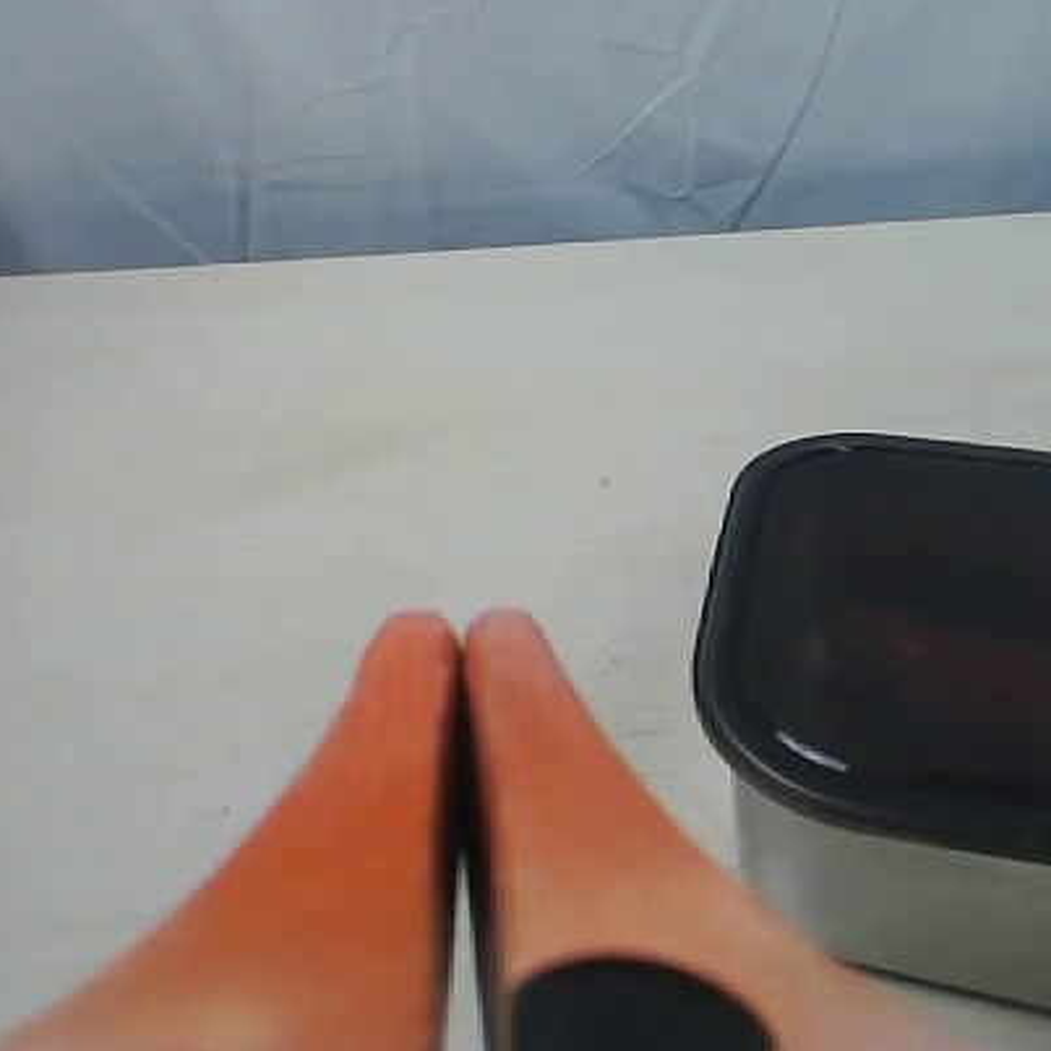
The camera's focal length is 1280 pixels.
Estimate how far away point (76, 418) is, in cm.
56.0
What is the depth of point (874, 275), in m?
0.639
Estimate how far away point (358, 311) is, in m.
0.637
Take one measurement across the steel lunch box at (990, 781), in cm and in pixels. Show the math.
Actual size ≈ 14.1 cm
Endpoints: (966, 989), (1028, 452)
Size in pixels = √((1028 − 966)² + (989 − 452)²) = 541 px
